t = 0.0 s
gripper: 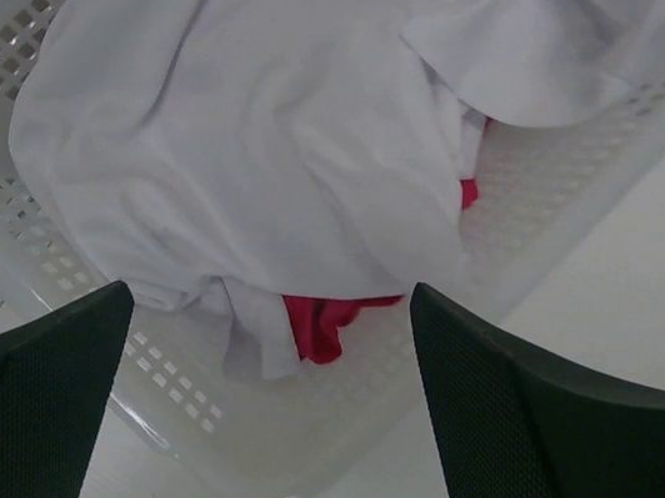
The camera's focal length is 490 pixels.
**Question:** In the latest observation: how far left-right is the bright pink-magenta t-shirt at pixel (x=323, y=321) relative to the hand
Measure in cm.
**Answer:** To be in line with the bright pink-magenta t-shirt at pixel (x=323, y=321), the fingertips should slide 2.5 cm to the right.

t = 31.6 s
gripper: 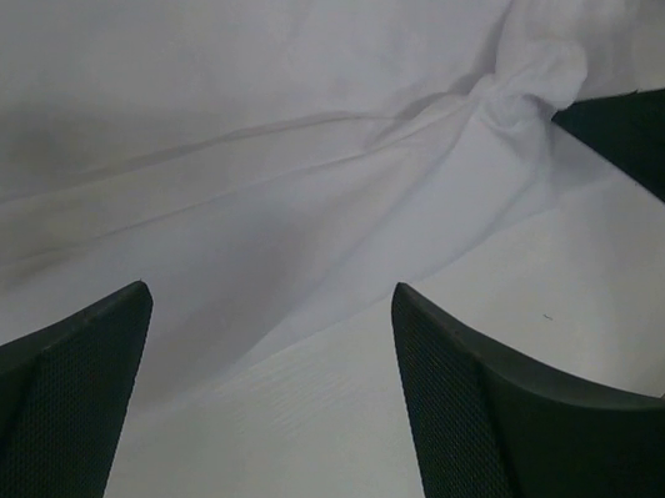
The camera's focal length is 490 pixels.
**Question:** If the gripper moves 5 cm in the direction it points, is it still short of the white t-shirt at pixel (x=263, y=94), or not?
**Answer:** yes

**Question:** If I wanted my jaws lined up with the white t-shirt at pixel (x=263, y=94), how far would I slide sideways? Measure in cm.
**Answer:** Centering the tool tip on the white t-shirt at pixel (x=263, y=94) calls for a sideways translation of 0.5 cm to the left.

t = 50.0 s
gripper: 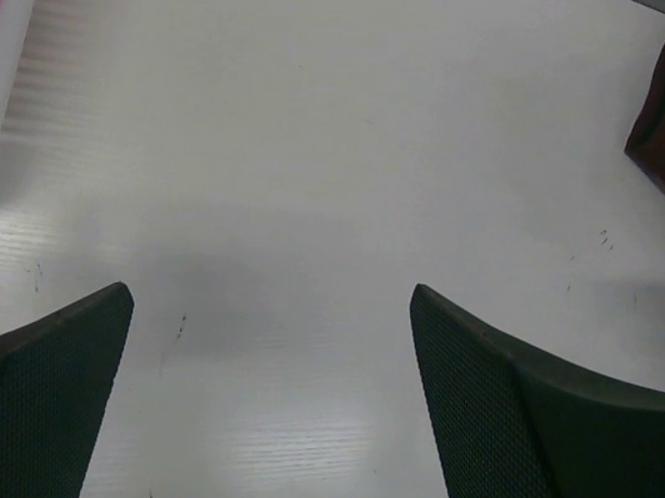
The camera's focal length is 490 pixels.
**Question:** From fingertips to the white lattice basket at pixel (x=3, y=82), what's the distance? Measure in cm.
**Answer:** Distance from the claw tips to the white lattice basket at pixel (x=3, y=82) is estimated at 18.5 cm.

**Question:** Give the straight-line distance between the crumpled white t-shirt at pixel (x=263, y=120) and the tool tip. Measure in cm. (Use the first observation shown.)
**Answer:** From the end effector fingertips to the crumpled white t-shirt at pixel (x=263, y=120) it is 11.2 cm.

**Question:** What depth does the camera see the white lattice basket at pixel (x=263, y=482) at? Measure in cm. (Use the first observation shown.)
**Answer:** The white lattice basket at pixel (x=263, y=482) appears at a camera distance of 21.3 cm.

